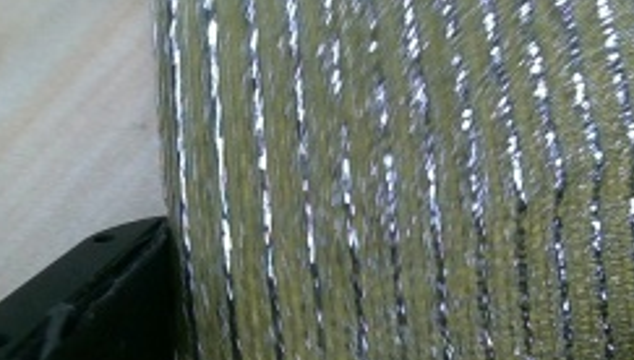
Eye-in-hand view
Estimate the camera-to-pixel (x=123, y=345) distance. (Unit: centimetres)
about 7.7 cm

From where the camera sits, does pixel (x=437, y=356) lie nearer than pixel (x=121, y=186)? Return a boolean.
true

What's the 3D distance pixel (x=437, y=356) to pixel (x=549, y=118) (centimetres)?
about 3.9 cm

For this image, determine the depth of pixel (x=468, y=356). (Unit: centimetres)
about 7.9 cm

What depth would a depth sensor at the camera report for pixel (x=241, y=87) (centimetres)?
about 9.2 cm

